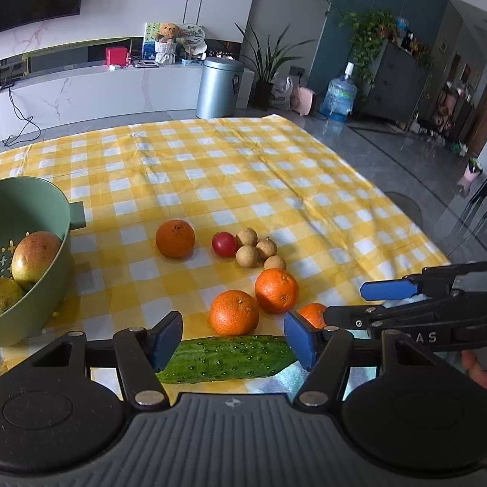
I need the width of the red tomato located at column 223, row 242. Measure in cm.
2.9 cm or so.
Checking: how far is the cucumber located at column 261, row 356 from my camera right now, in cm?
Estimated at 22.1 cm.
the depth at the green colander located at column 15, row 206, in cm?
26.0 cm.
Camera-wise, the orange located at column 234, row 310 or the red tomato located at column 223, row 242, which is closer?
It's the orange.
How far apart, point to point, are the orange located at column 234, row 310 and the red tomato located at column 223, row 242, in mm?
The distance is about 100 mm.
